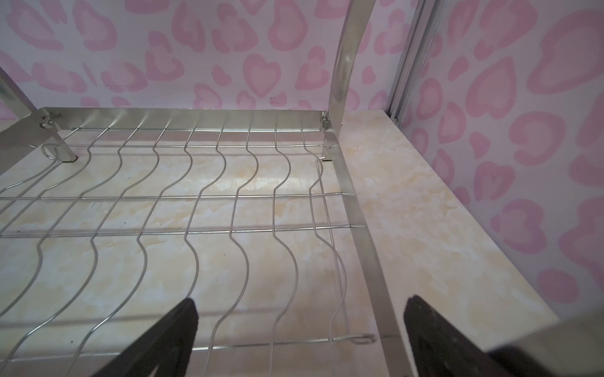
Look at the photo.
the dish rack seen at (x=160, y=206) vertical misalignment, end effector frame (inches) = 1.7 down
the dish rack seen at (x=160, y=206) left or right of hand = left
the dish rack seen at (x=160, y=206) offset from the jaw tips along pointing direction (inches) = 6.2
